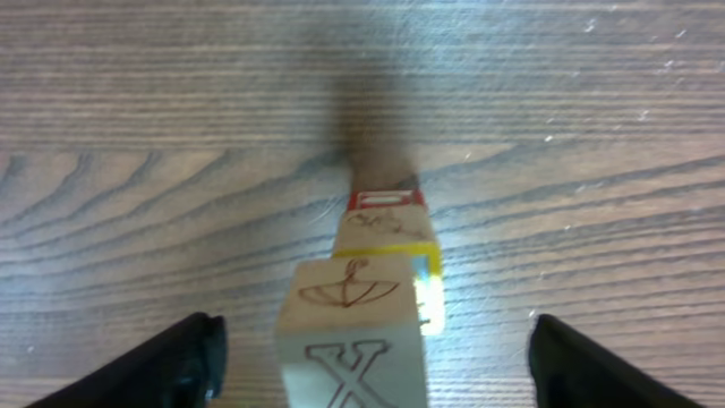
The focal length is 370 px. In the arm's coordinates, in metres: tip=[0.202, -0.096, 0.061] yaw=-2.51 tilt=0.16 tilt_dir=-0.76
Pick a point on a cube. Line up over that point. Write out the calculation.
Cube: at (348, 330)
Spot straight below the gripper: (360, 334)
Gap right in the picture ≈ -0.002 m
Gap up in the picture ≈ 0.015 m
Picture right, in the arm's axes = (cos(yaw), sin(yaw)) = (cos(-2.51), sin(-2.51)) = (-0.807, -0.590)
Picture up, in the arm's axes = (-sin(yaw), cos(yaw)) = (0.590, -0.807)
Move = gap right × picture right + gap up × picture up = -0.002 × (-0.807, -0.590) + 0.015 × (0.590, -0.807) = (0.010, -0.011) m
New position = tip + move = (0.202, -0.096) + (0.010, -0.011) = (0.212, -0.107) m
Length of the move = √(0.010² + (-0.011)²) = 0.015 m
Already lined up (within 0.02 m)? 0.015 < 0.02, so yes
